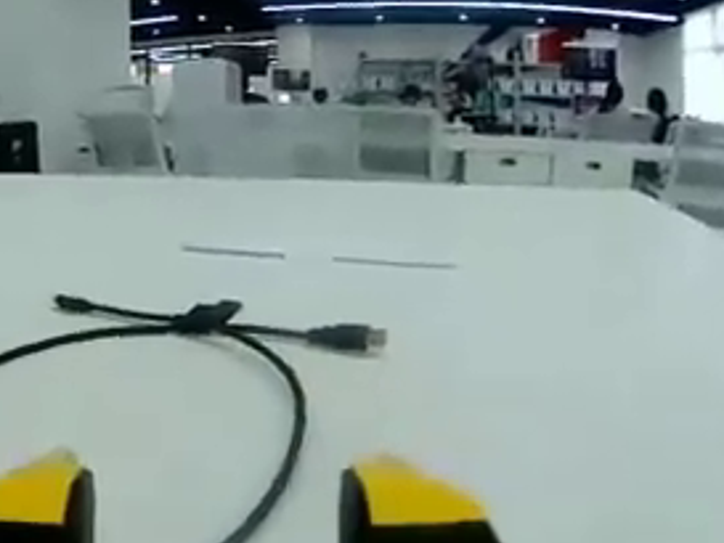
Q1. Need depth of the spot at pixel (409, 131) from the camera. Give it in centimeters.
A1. I'd say 233.0 cm.

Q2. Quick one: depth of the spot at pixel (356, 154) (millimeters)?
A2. It's roughly 1321 mm from the lens.

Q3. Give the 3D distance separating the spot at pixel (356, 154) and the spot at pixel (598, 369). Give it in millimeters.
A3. Best guess: 1043 mm.

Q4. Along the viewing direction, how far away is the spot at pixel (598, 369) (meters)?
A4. Maybe 0.350 m.

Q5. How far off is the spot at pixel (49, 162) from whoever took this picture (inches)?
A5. The camera is 108.7 in from the spot at pixel (49, 162).

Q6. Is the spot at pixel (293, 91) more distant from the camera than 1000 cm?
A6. nope

